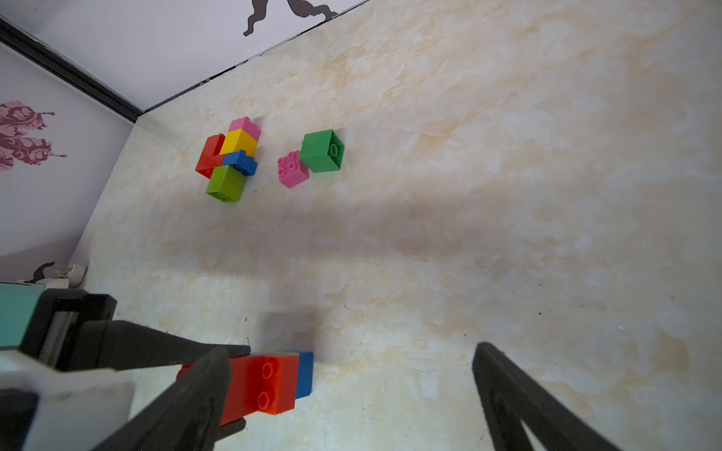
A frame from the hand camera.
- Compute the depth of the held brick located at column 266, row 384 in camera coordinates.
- The camera is 17.7 cm from the held brick located at column 266, row 384.
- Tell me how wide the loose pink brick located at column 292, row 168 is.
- I'd put it at 3.4 cm.
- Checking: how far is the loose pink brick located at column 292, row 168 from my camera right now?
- It's about 30.7 cm away.
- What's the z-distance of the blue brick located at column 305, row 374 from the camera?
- Depth: 22.0 cm.
